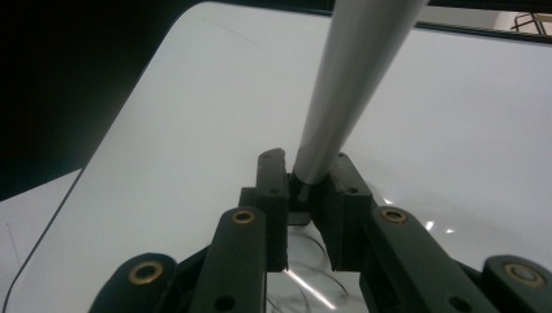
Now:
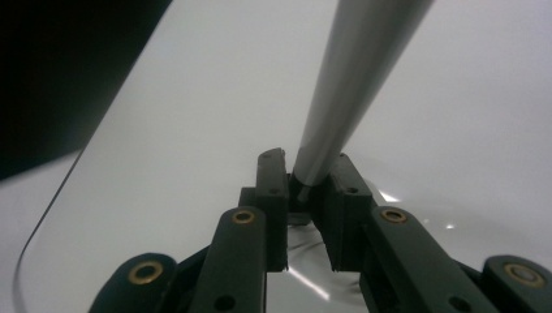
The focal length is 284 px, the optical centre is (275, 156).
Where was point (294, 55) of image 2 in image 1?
[296, 93]
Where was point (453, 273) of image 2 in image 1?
on the gripper
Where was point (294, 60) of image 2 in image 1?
[296, 98]
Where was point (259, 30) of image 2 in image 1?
[260, 64]
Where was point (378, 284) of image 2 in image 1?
on the gripper
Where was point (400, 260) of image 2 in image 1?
on the gripper
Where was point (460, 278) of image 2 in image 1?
on the gripper
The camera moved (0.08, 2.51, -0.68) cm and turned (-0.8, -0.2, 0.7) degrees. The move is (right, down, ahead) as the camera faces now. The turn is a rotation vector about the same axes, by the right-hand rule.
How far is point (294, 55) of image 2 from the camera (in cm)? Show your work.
Same point in image 1: (296, 93)
Lens distortion: small
With the camera's turn undone = (296, 93) rotated by (0.8, 0.2, -0.7) degrees = (296, 89)
Parallax in y = 89 - 55 = 34 px
Pixels from centre = 89 - 156 = -67 px
Depth = (focal length * move down - pixels from centre * move ahead) / parallax = (284 * 2.51 - (-67) * (-0.68)) / 34 = (712.84 - 45.56) / 34 = 667.28 / 34 = 19.6 cm
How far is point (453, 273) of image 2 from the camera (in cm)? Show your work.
Same point in image 1: it moves with the camera, so can't triangulate
Estimated depth ≈ 5.2 cm
